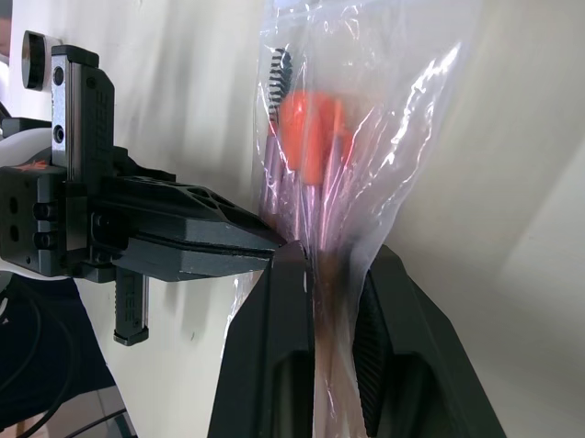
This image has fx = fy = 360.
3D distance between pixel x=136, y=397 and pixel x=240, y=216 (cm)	18.4
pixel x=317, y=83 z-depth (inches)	4.1
